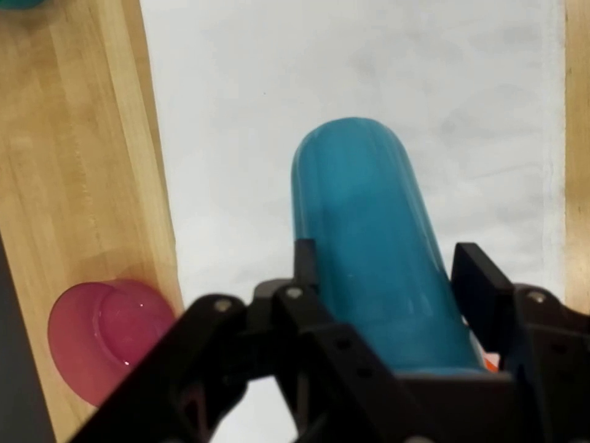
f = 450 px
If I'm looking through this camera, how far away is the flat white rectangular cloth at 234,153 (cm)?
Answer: 37.7 centimetres
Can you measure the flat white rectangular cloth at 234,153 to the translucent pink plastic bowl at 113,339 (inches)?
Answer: 9.3 inches
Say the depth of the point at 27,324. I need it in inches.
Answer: 19.8 inches
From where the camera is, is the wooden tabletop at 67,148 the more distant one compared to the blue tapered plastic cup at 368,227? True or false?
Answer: True
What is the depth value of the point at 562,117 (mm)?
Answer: 298 millimetres
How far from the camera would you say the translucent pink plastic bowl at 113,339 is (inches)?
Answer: 18.2 inches
